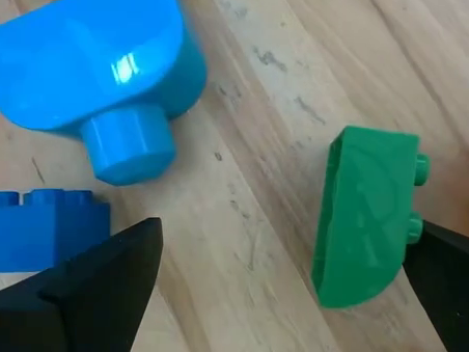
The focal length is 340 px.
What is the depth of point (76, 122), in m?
0.10
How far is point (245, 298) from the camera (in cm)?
11.8
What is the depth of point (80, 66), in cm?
9.7
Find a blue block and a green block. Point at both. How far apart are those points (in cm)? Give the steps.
Blue block: at (6, 237), depth ≈ 9.6 cm
Green block: at (370, 223), depth ≈ 8.3 cm
Offset in the image plane ≈ 10.0 cm
Depth offset = 9.6 − 8.3 = 1.3 cm
Total distance = √(offset in the image plane² + depth offset²) = √(10.0² + 1.3²) = 10.1 cm
